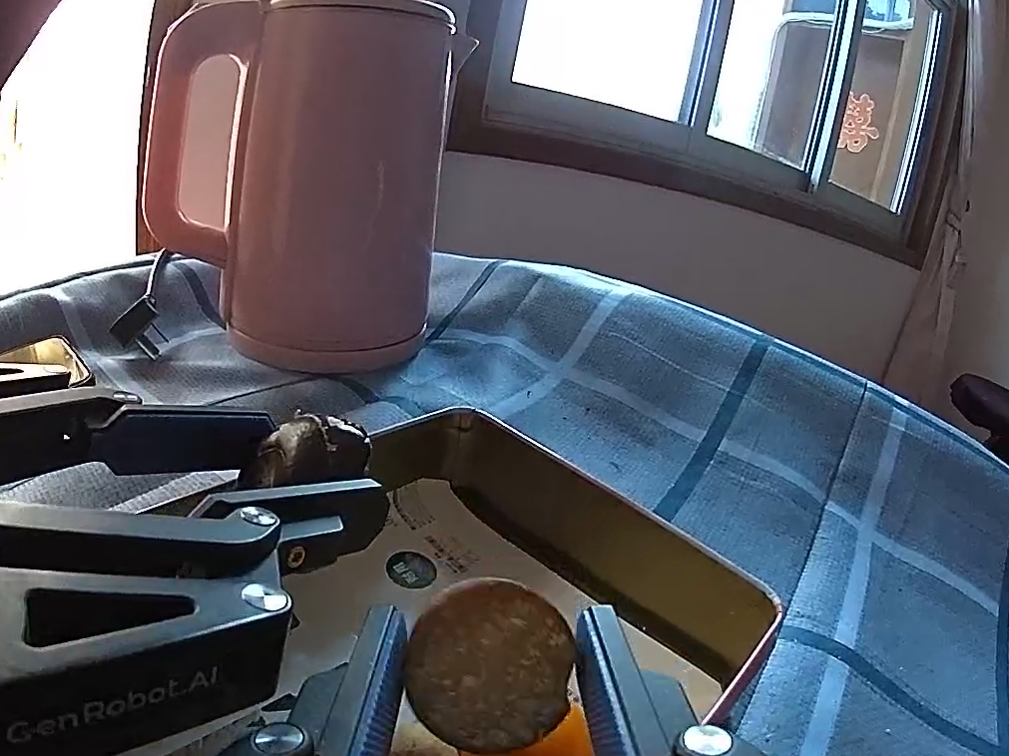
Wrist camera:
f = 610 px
Query: To grasp the round tan-brown fruit at (487, 670), what opening width is needed, in mm? No need to be exact.
Result: 29
Query: Find the distance between the pink kettle at (320, 246) and the round tan-brown fruit at (487, 670). Use mm. No need to be exact.
Result: 296
